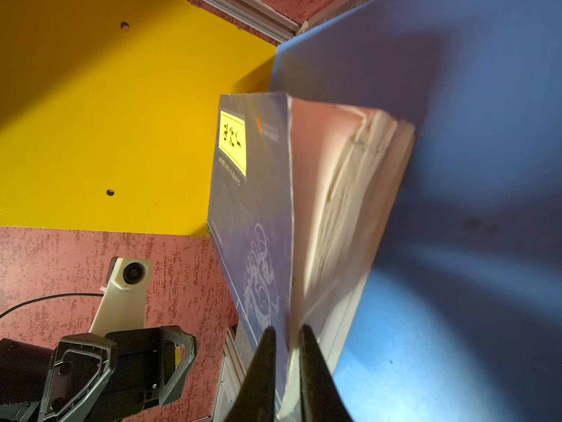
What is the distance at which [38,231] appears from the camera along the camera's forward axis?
1.451 feet

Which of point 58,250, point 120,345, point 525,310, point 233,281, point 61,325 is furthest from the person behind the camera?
point 61,325

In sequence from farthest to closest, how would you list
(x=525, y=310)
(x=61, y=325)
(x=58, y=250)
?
(x=61, y=325) > (x=58, y=250) > (x=525, y=310)

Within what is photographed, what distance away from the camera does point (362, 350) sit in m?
0.12

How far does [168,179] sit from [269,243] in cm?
17.7

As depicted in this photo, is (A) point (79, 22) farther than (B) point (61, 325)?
No

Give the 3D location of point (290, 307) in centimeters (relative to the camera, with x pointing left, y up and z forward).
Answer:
(-0.3, -3.2, 8.6)

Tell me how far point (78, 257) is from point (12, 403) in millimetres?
313

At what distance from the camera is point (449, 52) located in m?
0.09

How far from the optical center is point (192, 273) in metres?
0.60

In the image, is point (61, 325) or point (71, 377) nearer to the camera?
point (71, 377)

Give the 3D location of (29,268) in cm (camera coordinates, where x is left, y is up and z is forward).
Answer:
(47.1, -10.0, 45.0)

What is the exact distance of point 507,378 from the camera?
74 mm

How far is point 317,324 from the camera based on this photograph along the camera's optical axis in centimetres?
10.1

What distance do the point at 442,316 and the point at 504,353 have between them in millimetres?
19

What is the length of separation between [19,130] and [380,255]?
264mm

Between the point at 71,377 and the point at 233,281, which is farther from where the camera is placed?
the point at 71,377

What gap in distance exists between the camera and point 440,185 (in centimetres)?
9.4

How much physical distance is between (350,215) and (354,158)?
21 mm

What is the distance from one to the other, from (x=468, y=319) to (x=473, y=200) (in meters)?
0.04

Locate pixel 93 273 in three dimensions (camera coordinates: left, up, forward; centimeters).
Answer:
(38.9, -12.1, 49.9)

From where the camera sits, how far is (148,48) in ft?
0.65

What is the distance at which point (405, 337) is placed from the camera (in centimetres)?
10.3
